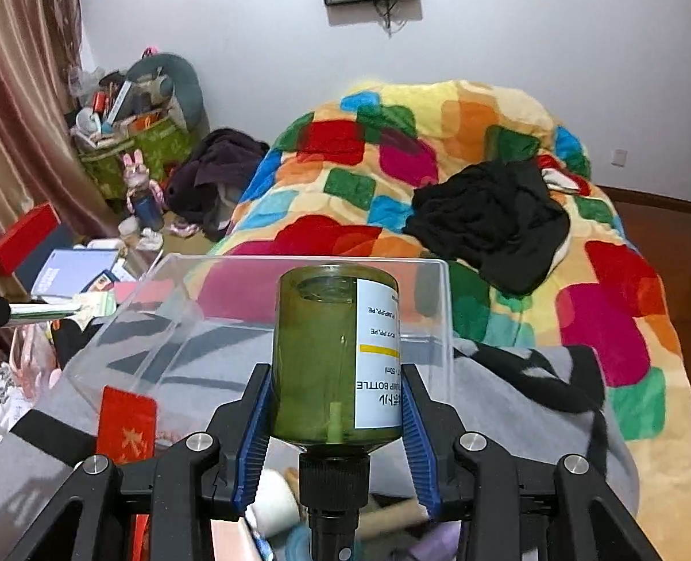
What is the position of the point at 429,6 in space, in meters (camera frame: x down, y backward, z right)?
(-1.171, -1.155, 0.374)

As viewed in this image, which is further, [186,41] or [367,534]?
[186,41]

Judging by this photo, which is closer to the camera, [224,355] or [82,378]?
[82,378]

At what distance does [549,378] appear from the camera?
225mm

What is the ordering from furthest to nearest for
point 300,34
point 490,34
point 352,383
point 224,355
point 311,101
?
point 311,101 > point 300,34 > point 490,34 > point 224,355 > point 352,383

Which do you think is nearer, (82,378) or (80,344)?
(82,378)

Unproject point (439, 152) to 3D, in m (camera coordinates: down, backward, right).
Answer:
(-0.294, -0.760, 0.216)

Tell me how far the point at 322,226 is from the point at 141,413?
1.485 feet

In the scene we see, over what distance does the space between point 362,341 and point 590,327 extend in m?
0.443

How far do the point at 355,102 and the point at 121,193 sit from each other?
145.3 centimetres

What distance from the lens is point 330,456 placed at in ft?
0.326

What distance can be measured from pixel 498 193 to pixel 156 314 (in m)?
0.592

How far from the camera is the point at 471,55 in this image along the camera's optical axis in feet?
4.175

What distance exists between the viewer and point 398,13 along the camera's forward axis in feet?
3.960

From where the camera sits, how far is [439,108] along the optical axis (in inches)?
28.86

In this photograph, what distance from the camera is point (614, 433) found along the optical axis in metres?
0.181

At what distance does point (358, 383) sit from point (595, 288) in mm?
506

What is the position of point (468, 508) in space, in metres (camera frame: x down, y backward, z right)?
(0.050, -0.063, 0.028)

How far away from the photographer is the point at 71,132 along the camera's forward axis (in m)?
1.386

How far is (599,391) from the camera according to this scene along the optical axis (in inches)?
8.86

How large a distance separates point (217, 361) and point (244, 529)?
16.8cm

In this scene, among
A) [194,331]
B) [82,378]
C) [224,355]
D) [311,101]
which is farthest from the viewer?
[311,101]

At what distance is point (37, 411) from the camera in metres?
0.235
